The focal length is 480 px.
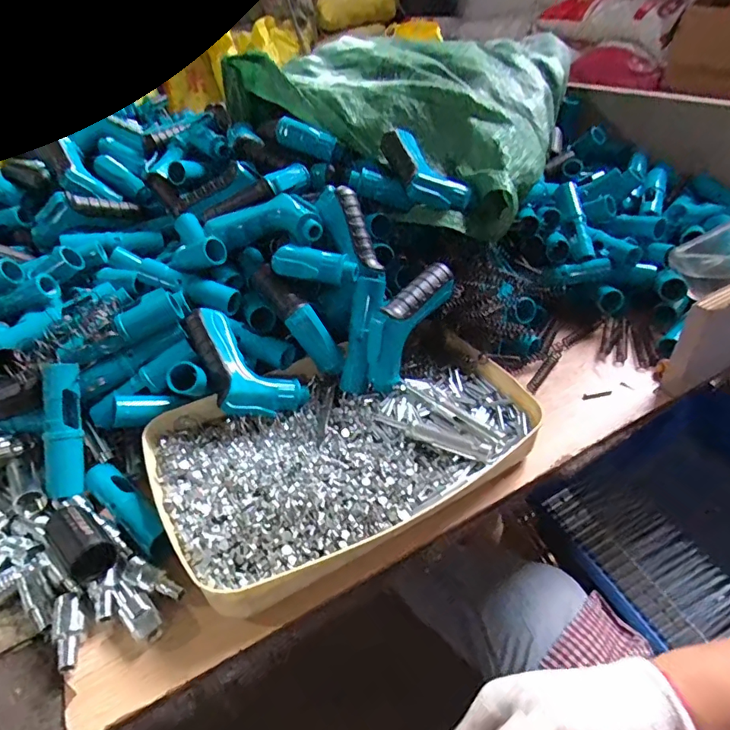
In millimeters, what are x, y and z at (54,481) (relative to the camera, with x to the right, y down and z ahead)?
(-282, 106, 434)

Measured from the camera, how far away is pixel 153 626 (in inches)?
13.43

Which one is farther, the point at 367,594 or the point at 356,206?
the point at 367,594

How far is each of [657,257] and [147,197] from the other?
2.318ft

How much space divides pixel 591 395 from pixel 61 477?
53.6cm

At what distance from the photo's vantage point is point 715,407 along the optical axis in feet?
2.16

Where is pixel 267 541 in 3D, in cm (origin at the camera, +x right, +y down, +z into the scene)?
(-7.2, 12.9, 35.1)

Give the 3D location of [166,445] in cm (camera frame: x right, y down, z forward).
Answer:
(-18.8, 7.6, 45.1)

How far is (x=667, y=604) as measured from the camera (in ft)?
1.93

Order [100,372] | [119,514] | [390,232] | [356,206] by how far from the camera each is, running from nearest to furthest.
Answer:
[119,514], [100,372], [356,206], [390,232]

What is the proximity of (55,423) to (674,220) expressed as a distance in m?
0.76

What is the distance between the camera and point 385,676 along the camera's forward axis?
66.7 cm

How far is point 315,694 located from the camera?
2.232ft

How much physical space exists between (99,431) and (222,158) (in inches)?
14.84

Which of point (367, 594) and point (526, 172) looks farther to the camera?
point (367, 594)

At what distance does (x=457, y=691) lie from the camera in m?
0.62

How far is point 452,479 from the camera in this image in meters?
0.40

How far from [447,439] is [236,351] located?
222 mm

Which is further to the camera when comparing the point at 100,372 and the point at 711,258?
the point at 711,258

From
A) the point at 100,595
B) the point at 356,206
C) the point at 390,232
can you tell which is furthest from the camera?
the point at 390,232

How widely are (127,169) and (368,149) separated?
0.35 metres

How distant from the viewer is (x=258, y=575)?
0.33m

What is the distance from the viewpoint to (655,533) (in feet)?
2.14
